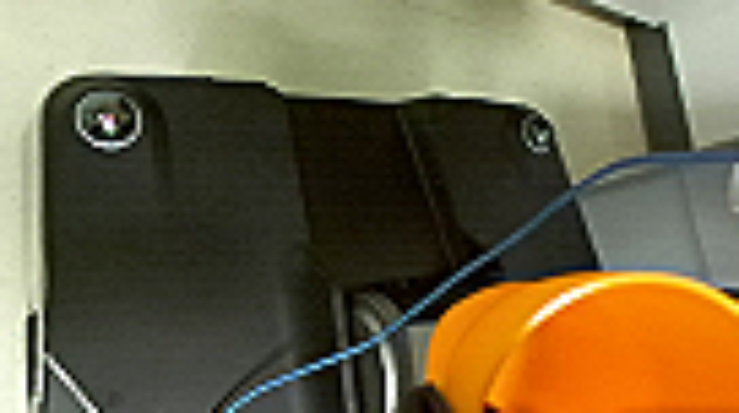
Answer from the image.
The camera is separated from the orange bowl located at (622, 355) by 17.7 centimeters.
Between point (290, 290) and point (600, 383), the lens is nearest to point (600, 383).
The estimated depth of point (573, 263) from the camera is 66.0 centimeters.
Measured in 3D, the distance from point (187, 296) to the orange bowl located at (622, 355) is 33.5 centimeters.
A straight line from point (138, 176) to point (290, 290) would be 16.6 centimeters long.
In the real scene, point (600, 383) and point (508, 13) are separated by 112.6 centimeters, point to point.
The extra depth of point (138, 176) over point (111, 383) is 5.6 centimeters.
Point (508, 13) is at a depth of 115.3 centimeters.
